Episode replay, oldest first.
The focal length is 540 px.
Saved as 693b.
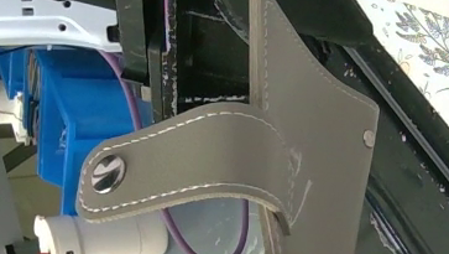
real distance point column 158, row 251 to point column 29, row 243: 185.5 centimeters
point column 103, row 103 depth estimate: 81.4 centimeters
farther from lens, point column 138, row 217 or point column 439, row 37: Point column 138, row 217
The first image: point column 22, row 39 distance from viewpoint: 45.0 centimeters
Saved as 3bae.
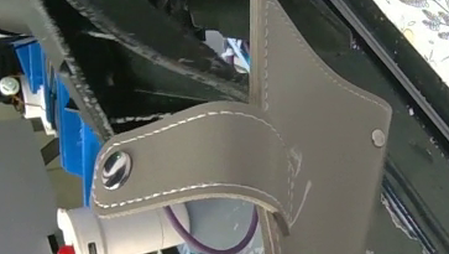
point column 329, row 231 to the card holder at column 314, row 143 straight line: 2.9 centimeters
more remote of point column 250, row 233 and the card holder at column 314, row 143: Point column 250, row 233
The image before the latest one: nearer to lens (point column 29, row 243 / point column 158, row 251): Point column 158, row 251
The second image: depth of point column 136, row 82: 20.7 centimeters
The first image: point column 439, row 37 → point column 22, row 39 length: 31.6 centimeters
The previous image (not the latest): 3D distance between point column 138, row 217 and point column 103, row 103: 17.6 centimeters
